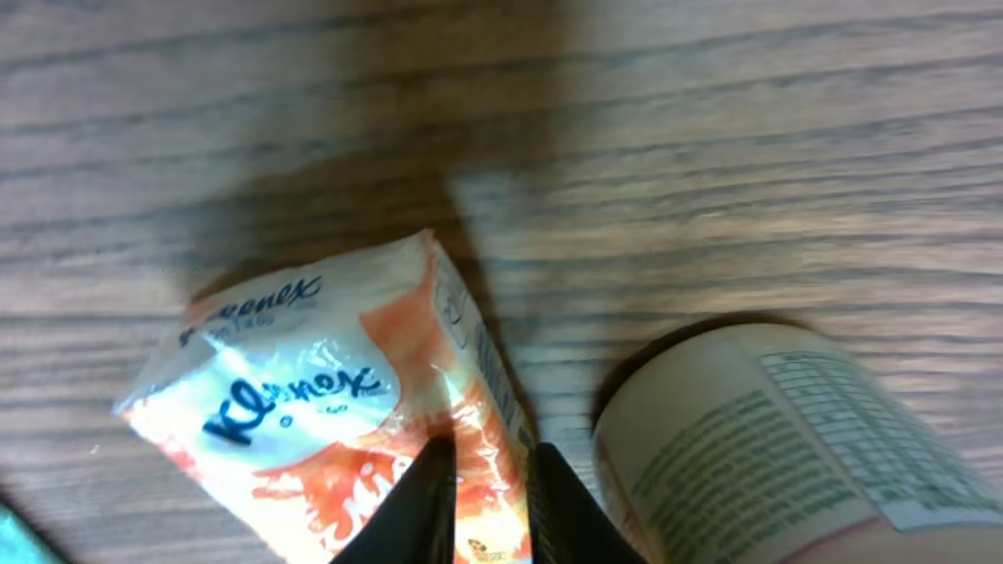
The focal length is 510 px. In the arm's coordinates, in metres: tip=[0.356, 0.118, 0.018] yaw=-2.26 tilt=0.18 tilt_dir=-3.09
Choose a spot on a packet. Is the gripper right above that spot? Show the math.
Packet: pixel (325, 365)
Spot straight below the gripper: (496, 466)
Gap right in the picture ≈ -0.027 m
Gap up in the picture ≈ 0.025 m
Picture right, in the arm's axes = (cos(yaw), sin(yaw)) = (cos(-2.26), sin(-2.26)) = (-0.636, -0.772)
Picture up, in the arm's axes = (-sin(yaw), cos(yaw)) = (0.772, -0.636)
Move = gap right × picture right + gap up × picture up = -0.027 × (-0.636, -0.772) + 0.025 × (0.772, -0.636) = (0.036, 0.005) m
New position = tip + move = (0.356, 0.118) + (0.036, 0.005) = (0.392, 0.123) m
Distance to move = √(0.036² + 0.005²) = 0.036 m
Lined up (within 0.02 m)? 0.036 ≥ 0.02, so no
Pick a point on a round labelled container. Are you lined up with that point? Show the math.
Round labelled container: pixel (771, 464)
Spot straight below the gripper: (496, 466)
Gap right in the picture ≈ 0.042 m
Gap up in the picture ≈ 0.013 m
Picture right, in the arm's axes = (cos(yaw), sin(yaw)) = (cos(-2.26), sin(-2.26)) = (-0.636, -0.772)
Picture up, in the arm's axes = (-sin(yaw), cos(yaw)) = (0.772, -0.636)
Move = gap right × picture right + gap up × picture up = 0.042 × (-0.636, -0.772) + 0.013 × (0.772, -0.636) = (-0.017, -0.041) m
New position = tip + move = (0.356, 0.118) + (-0.017, -0.041) = (0.339, 0.077) m
Distance to move = √((-0.017)² + (-0.041)²) = 0.044 m
Lined up (within 0.02 m)? 0.044 ≥ 0.02, so no
